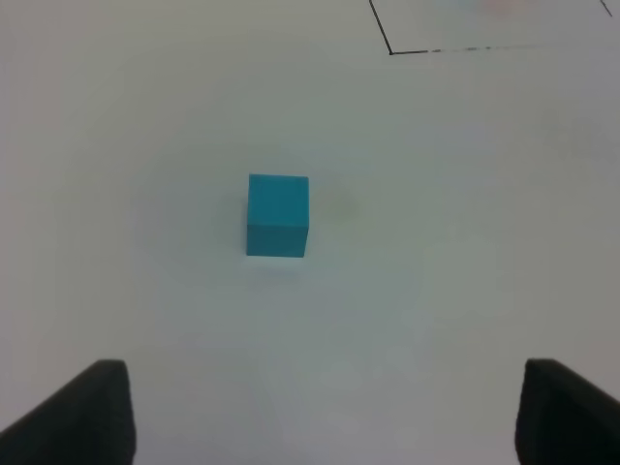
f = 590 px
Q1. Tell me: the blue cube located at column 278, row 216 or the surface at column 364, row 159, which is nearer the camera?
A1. The blue cube located at column 278, row 216.

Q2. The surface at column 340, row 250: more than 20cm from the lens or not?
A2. Yes.

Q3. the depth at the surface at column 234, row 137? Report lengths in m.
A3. 0.454m.

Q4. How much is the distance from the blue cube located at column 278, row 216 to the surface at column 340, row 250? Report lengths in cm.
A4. 5.8cm.

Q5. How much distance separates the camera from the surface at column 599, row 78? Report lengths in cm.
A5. 53.2cm.

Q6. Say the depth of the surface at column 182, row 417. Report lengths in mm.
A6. 324mm.

